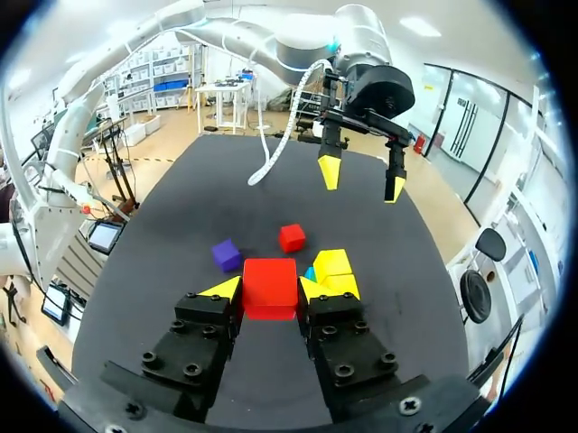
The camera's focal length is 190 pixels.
If I'm looking through this camera, how far away is the purple cube seen at column 228, row 256? I need it in cm. Digits only. 24.5
Any idea how wide the purple cube seen at column 228, row 256 is? I need it in cm. Digits only. 3.5
Could you tell me how far apart the red cube seen at column 292, row 236 and the yellow cube seen at column 331, row 262 really are? I need it in cm. Digits only. 10.4
Which is nearer in depth, the red cube seen at column 292, row 236 or the yellow cube seen at column 331, row 262? yellow cube
